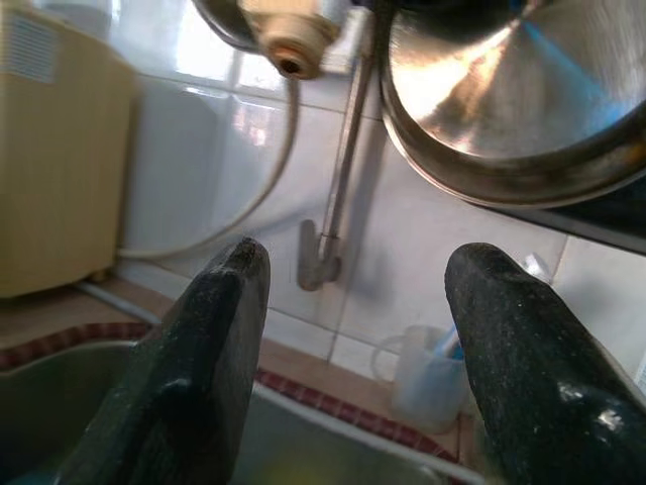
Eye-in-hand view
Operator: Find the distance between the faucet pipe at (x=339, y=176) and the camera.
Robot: 40.8 centimetres
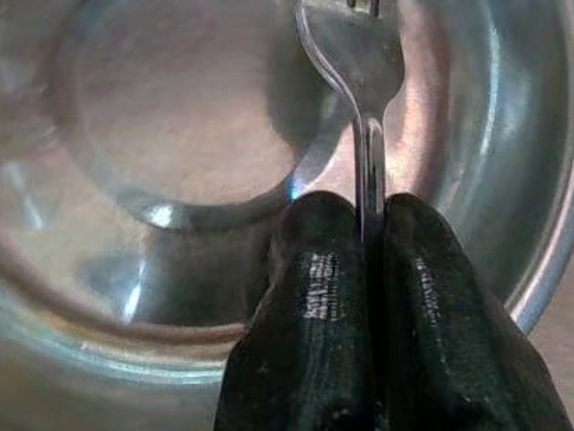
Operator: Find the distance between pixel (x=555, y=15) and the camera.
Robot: 14.2 centimetres
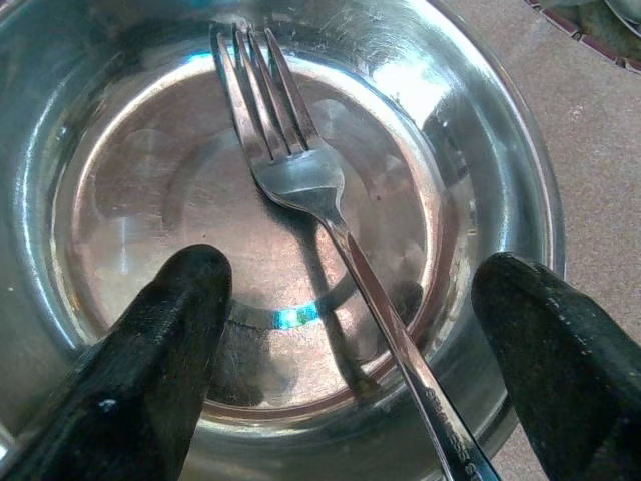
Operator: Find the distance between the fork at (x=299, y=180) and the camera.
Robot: 12.5 centimetres
